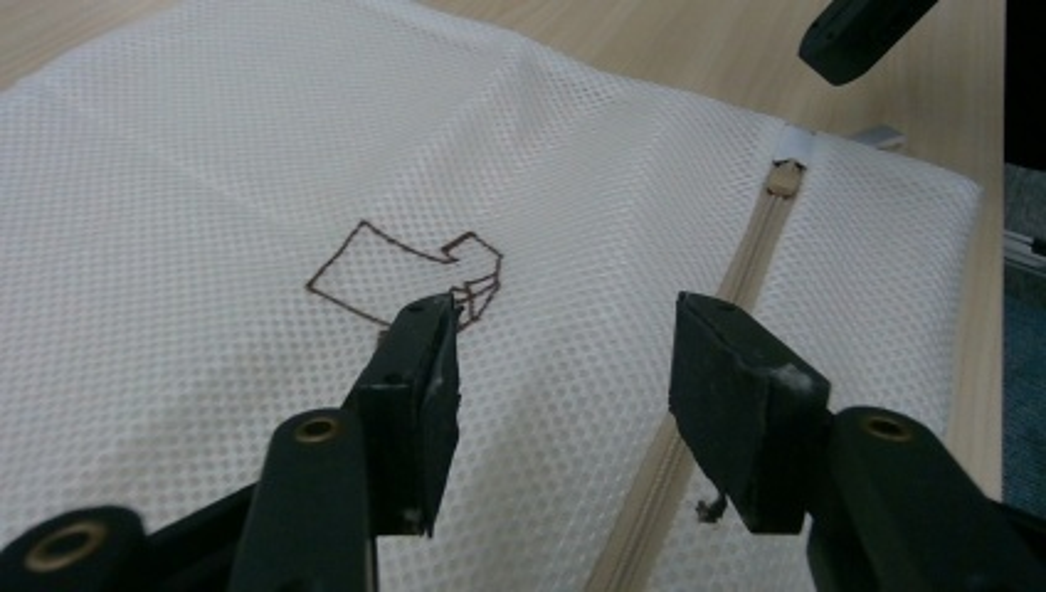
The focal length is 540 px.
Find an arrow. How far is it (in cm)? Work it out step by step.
Position in the image: (378, 275)
Opposite edges: (321, 267), (500, 288)
Span in the image = √((500 − 321)² + (288 − 267)²) = 180 px
True span ≈ 6.4 cm
Depth = focal length × true span / span in the image = 540 × 6.4 / 180 = 19.2 cm
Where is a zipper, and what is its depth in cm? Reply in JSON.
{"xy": [625, 561], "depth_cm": 14.0}
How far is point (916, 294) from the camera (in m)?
0.180
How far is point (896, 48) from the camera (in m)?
0.300
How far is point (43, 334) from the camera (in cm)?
16.9
